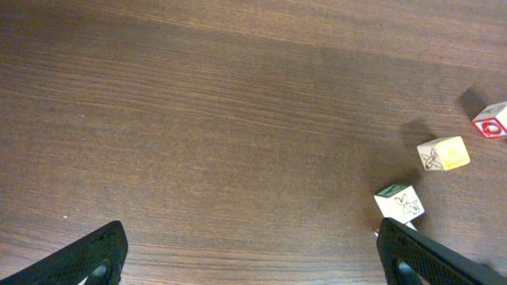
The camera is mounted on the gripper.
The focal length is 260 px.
Does the red-marked cube at (x=489, y=121) lie closer than 6.8in to the tips of the claw? Answer: No.
